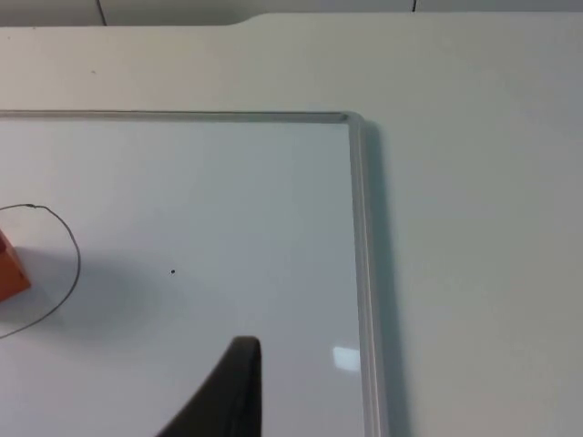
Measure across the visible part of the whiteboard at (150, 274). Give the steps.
Actual size ≈ 27.8 cm
Edge pixels: (30, 274), (373, 274)
Size in pixels = 373 − 30 = 343 px
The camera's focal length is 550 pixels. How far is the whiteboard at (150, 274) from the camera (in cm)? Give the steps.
Distance = focal length × actual size ÷ size in pixels = 550 × 27.8 ÷ 343 = 44.6 cm
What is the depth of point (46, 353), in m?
0.409
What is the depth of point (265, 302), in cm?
43.1
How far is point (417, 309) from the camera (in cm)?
42.9
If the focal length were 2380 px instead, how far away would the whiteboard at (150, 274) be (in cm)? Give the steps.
Distance = focal length × actual size ÷ size in pixels = 2380 × 27.8 ÷ 343 = 192.9 cm
